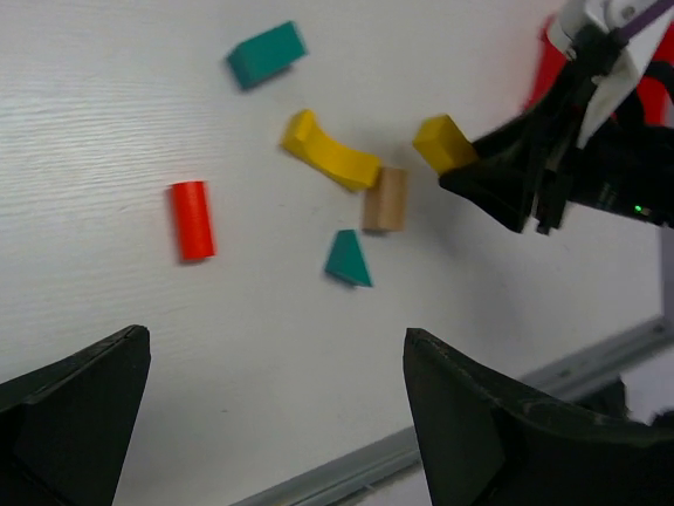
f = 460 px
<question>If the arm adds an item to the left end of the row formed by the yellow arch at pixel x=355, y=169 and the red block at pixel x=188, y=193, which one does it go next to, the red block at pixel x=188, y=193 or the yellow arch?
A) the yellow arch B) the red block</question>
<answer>B</answer>
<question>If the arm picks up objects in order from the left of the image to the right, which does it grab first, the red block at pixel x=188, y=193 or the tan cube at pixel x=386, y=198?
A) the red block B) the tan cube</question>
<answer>A</answer>
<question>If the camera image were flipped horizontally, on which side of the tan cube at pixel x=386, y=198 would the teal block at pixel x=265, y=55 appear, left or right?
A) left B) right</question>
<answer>B</answer>
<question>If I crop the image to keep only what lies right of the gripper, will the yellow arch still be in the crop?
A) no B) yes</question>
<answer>B</answer>
